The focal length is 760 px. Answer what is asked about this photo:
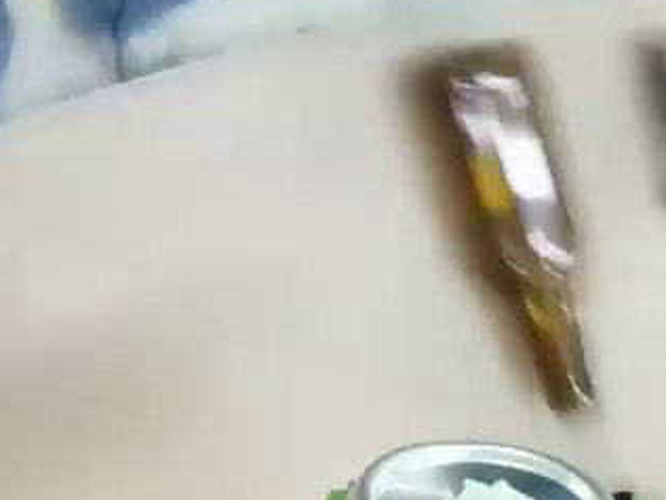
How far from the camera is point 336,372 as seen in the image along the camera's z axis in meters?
0.347

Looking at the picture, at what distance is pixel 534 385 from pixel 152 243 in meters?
0.212

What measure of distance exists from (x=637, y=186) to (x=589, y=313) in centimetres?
8.2

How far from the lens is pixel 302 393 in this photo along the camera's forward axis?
34.0 cm

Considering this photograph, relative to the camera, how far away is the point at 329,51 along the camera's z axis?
0.342m

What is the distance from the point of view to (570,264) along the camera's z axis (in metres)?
0.344

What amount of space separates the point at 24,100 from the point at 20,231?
862 millimetres

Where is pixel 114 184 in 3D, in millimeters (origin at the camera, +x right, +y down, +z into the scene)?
(-90, -28, 306)

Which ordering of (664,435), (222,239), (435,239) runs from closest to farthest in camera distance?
(222,239)
(435,239)
(664,435)

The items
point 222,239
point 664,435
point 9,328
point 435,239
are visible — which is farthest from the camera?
point 664,435

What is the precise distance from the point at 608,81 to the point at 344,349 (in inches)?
8.46

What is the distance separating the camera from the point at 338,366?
34.7cm

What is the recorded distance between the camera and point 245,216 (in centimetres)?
32.8

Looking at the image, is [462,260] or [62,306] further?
[462,260]

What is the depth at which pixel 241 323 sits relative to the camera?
1.078ft

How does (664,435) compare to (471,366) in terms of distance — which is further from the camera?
(664,435)

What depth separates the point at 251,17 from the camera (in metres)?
1.214

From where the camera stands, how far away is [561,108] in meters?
0.395

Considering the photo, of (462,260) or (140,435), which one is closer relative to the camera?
(140,435)

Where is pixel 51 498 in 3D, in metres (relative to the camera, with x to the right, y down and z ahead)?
(-0.121, 0.100, 0.295)

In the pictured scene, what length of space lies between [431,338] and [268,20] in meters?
0.971

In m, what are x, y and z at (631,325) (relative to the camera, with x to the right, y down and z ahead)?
(0.173, 0.042, 0.420)

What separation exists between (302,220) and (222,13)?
94.4cm
